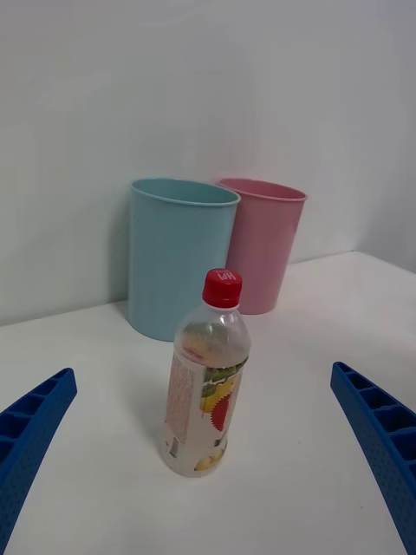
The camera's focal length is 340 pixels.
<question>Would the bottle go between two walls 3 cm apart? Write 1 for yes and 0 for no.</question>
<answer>0</answer>
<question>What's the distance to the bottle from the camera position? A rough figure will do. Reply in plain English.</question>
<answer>Roughly 28 cm from the viewpoint.</answer>
